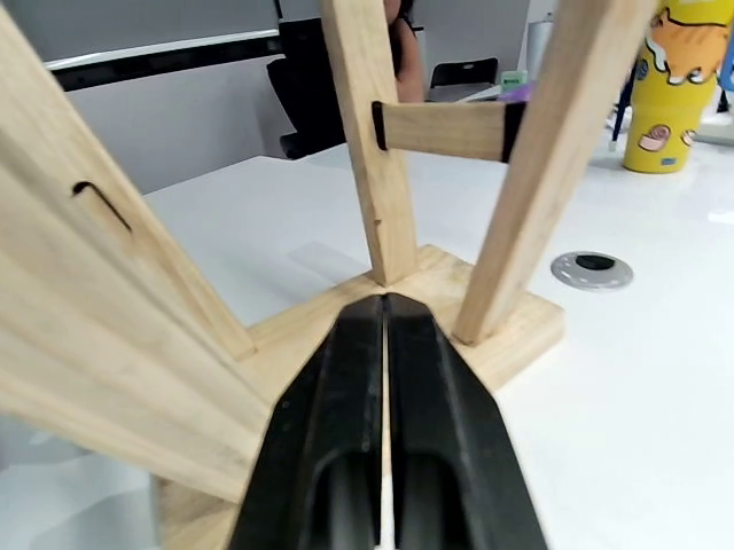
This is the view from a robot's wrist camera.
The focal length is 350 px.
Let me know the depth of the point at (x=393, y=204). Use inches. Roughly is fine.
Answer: ~9 in
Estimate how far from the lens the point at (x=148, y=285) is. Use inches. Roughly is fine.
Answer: ~4 in
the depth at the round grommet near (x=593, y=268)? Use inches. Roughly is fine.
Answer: ~11 in
